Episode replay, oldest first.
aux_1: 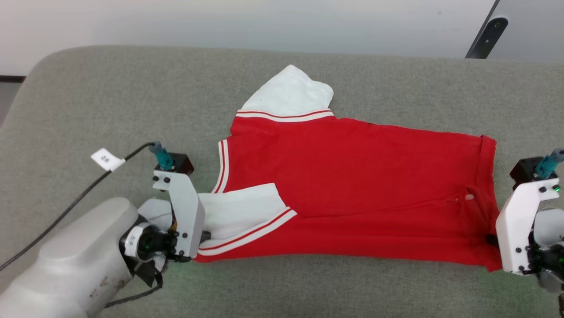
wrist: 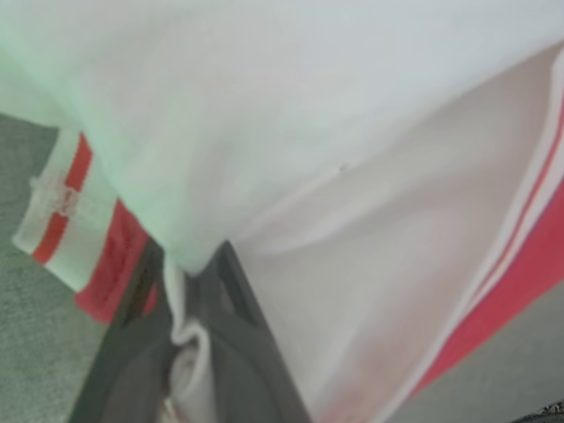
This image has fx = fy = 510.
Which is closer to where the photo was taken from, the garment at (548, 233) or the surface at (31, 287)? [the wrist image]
The surface at (31, 287) is the nearer one.

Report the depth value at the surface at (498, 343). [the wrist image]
Roughly 176 millimeters.

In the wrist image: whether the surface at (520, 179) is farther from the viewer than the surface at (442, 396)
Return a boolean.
False

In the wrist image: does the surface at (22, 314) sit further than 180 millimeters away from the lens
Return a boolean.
False

